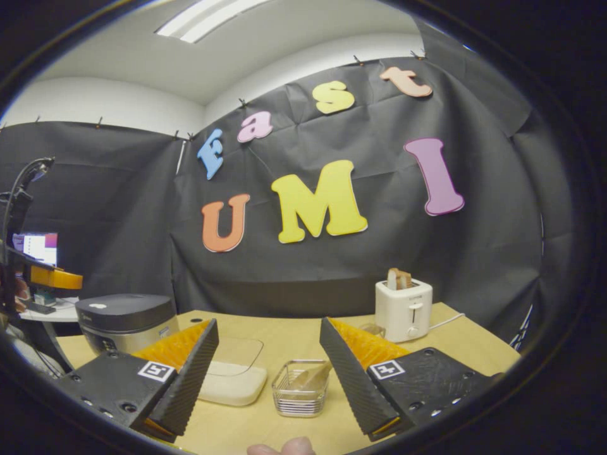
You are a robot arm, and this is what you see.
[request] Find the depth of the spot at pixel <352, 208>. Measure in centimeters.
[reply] 71.7
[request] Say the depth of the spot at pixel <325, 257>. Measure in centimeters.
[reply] 73.9
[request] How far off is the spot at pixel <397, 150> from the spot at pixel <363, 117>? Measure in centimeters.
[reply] 22.8
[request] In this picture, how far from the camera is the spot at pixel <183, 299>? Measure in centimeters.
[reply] 103.2
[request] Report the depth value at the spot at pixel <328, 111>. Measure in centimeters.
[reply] 81.9
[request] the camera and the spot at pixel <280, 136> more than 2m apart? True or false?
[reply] False
